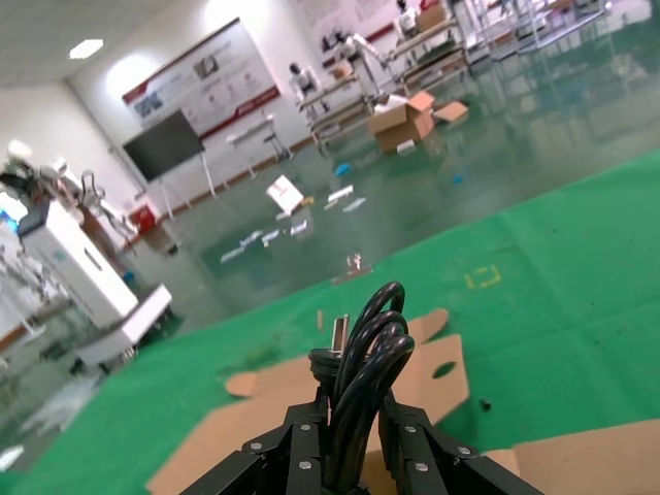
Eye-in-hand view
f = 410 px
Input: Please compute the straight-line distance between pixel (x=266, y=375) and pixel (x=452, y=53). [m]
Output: Roughly 6.63 m
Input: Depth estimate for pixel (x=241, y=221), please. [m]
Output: Roughly 5.19 m
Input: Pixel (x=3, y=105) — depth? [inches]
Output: Roughly 246 in
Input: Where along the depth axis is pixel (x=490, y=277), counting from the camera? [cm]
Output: Roughly 49 cm
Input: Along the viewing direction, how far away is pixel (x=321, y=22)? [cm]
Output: Roughly 662 cm
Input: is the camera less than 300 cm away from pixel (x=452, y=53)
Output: No
